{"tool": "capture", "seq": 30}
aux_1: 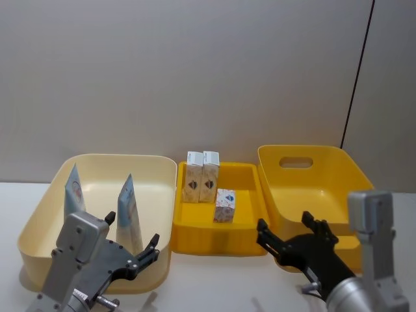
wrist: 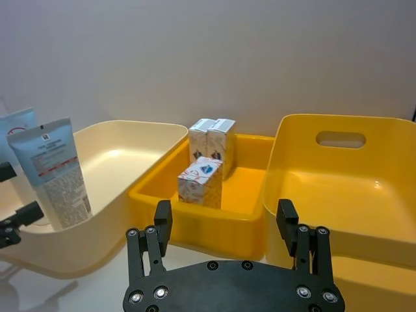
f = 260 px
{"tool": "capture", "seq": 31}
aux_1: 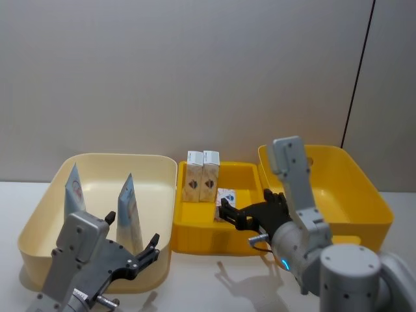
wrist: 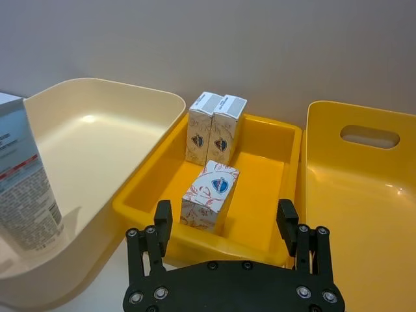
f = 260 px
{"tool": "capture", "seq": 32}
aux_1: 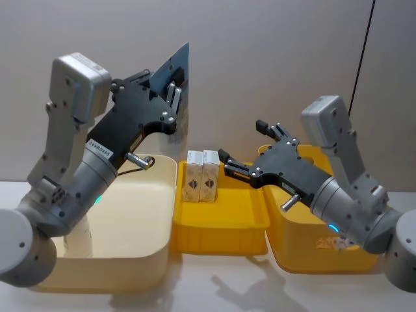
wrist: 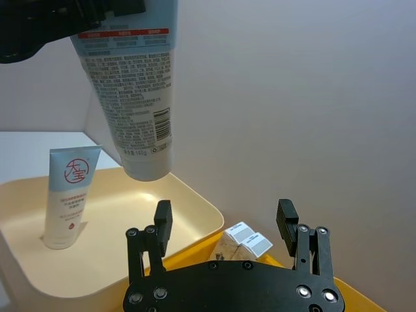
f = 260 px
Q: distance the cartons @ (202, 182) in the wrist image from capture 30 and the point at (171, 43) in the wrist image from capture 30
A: Best guess: 31 centimeters.
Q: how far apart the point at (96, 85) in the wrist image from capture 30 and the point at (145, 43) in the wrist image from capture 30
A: They're about 17 centimeters apart.
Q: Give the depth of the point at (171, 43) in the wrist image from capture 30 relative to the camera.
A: Looks like 48 centimeters.
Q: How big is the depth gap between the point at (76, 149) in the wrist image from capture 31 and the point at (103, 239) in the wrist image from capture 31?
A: It's 17 centimeters farther away.
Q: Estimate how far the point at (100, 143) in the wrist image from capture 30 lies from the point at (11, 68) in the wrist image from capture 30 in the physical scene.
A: I get 32 centimeters.
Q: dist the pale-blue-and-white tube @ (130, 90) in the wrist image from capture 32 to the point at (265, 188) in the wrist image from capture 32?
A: Roughly 36 centimeters.
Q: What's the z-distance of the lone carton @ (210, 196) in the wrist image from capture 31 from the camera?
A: Approximately 23 centimeters.
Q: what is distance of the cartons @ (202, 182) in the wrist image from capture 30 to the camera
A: Looks like 30 centimeters.
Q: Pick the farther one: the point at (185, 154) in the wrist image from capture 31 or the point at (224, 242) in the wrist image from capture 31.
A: That would be the point at (185, 154) in the wrist image from capture 31.
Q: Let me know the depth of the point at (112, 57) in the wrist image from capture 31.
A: Around 44 centimeters.
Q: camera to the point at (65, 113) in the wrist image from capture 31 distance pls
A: Roughly 47 centimeters from the viewpoint.
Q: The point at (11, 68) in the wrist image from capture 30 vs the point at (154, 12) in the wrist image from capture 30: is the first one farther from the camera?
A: yes
